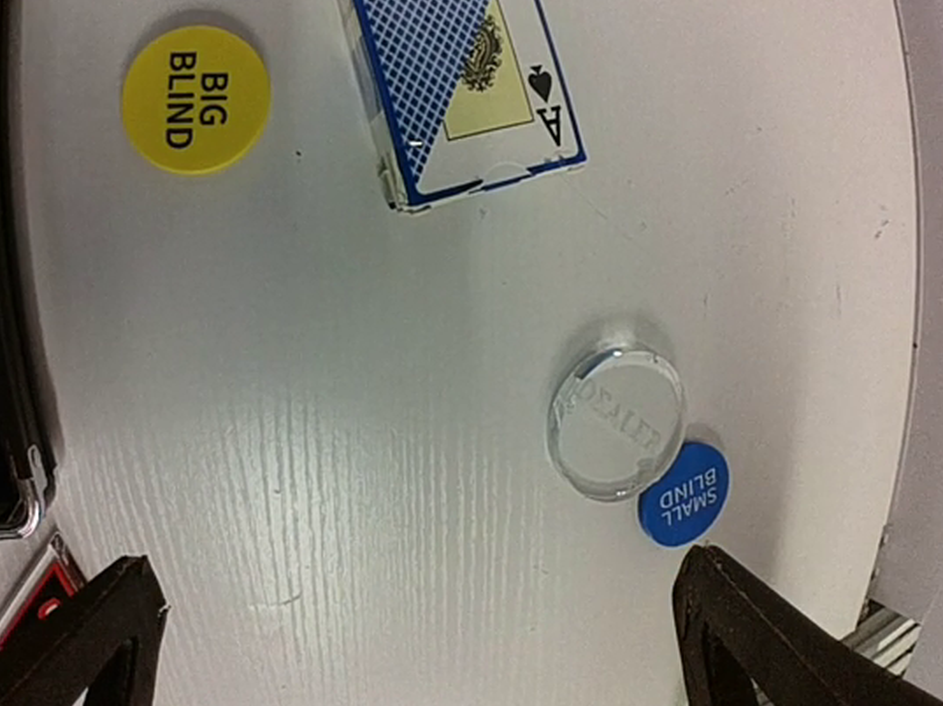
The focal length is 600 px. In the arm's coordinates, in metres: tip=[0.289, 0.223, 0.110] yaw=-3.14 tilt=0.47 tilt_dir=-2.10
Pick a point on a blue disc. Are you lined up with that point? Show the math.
Blue disc: at (680, 508)
Going straight down, the gripper lands at: (331, 424)
Error right in the picture ≈ 0.150 m
Error up in the picture ≈ -0.055 m
Picture right, in the arm's axes = (cos(yaw), sin(yaw)) = (cos(-3.14), sin(-3.14)) = (-1.000, -0.002)
Picture up, in the arm's axes = (-sin(yaw), cos(yaw)) = (0.002, -1.000)
Move = error right × picture right + error up × picture up = 0.150 × (-1.000, -0.002) + (-0.055) × (0.002, -1.000) = (-0.150, 0.055) m
Goal = tip + move = (0.289, 0.223) + (-0.150, 0.055) = (0.139, 0.278) m
Length of the move = √((-0.150)² + 0.055²) = 0.160 m
Lined up (within 0.02 m)? 0.160 ≥ 0.02, so no
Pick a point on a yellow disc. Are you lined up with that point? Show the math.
Yellow disc: at (195, 86)
Going straight down, the gripper lands at: (331, 424)
Error right in the picture ≈ -0.044 m
Error up in the picture ≈ 0.113 m
Picture right, in the arm's axes = (cos(yaw), sin(yaw)) = (cos(-3.14), sin(-3.14)) = (-1.000, -0.002)
Picture up, in the arm's axes = (-sin(yaw), cos(yaw)) = (0.002, -1.000)
Move = error right × picture right + error up × picture up = -0.044 × (-1.000, -0.002) + 0.113 × (0.002, -1.000) = (0.044, -0.113) m
Goal = tip + move = (0.289, 0.223) + (0.044, -0.113) = (0.333, 0.110) m
Length of the move = √(0.044² + (-0.113)²) = 0.121 m
Lined up (within 0.02 m)? 0.121 ≥ 0.02, so no
